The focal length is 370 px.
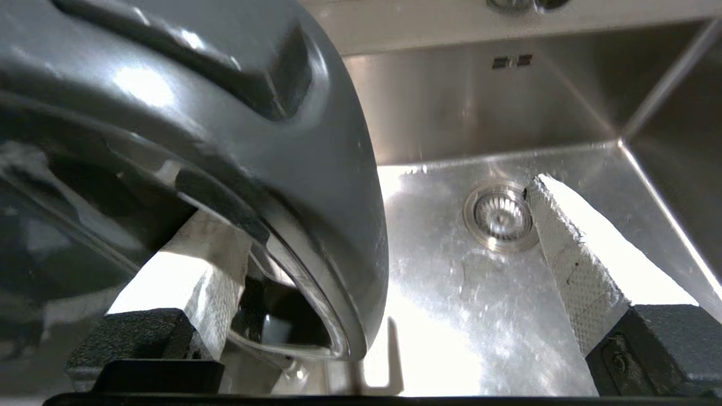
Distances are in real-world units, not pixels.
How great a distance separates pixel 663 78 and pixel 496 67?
234 mm

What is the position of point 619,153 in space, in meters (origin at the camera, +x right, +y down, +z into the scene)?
(0.397, -0.089, 0.565)

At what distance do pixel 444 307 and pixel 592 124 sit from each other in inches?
13.49

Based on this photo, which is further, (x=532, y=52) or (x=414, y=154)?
(x=414, y=154)

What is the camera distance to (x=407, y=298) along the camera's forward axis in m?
0.467

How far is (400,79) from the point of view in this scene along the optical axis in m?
0.420

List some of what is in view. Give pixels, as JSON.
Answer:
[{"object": "electric kettle", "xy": [237, 113]}]

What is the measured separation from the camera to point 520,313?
0.458m

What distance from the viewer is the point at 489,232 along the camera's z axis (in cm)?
51.0

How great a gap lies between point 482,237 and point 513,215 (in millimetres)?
60

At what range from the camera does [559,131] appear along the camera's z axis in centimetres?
53.0

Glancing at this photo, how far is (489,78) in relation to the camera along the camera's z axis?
1.428 ft

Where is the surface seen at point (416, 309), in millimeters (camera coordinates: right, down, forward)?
(67, 124, 460)

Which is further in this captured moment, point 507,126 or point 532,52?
point 507,126

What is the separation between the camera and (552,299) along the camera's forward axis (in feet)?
1.526

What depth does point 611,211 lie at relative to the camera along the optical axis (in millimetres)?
520

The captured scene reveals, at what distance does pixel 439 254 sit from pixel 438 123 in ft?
0.575
